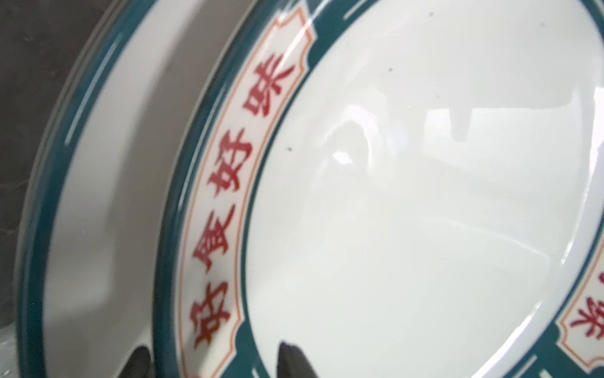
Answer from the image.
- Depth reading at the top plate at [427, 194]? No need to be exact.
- Around 147 mm.
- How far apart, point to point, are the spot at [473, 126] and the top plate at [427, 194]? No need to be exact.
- Around 24 mm.
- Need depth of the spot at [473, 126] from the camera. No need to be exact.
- Around 146 mm.
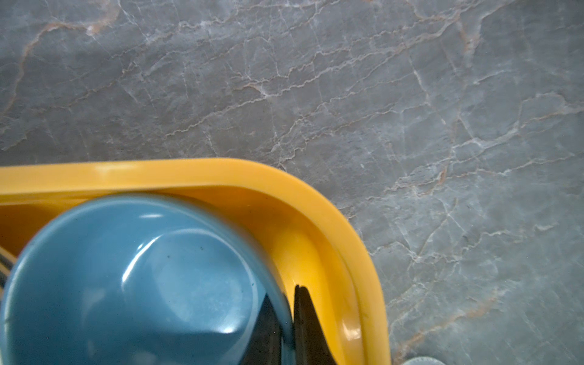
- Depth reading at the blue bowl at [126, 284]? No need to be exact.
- Around 102 mm.
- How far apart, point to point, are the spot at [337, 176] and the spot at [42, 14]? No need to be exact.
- Around 216 mm.
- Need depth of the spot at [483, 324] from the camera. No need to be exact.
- Around 138 mm.
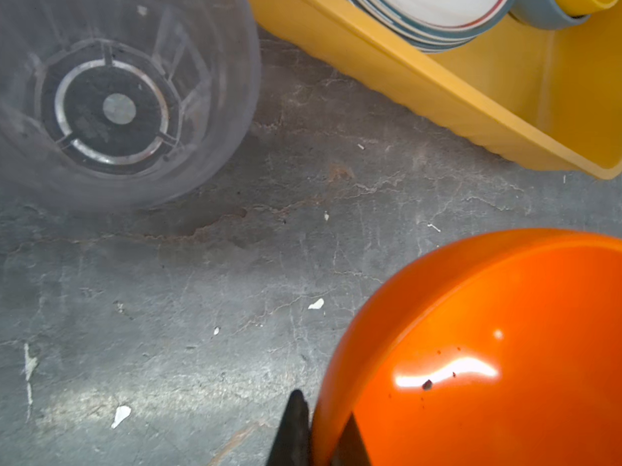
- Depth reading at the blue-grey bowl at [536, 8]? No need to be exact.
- Around 254 mm.
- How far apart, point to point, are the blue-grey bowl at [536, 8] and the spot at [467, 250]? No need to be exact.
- Around 283 mm.
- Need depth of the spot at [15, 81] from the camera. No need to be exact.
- Around 144 mm.
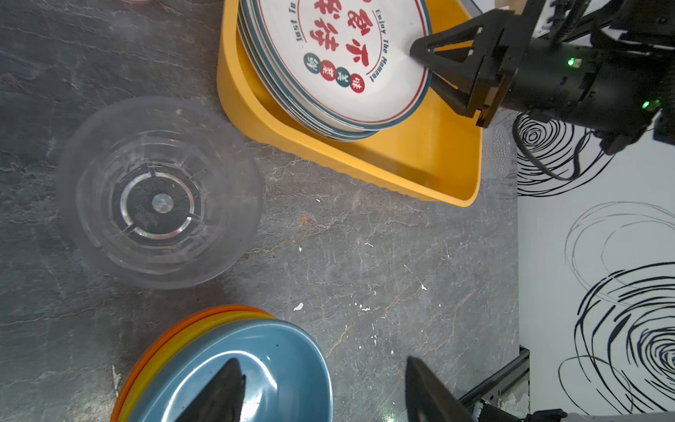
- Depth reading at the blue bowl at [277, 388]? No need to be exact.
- Around 183 mm.
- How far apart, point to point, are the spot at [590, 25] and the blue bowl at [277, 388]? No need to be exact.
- Around 376 mm.
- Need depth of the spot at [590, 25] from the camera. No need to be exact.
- Around 242 mm.
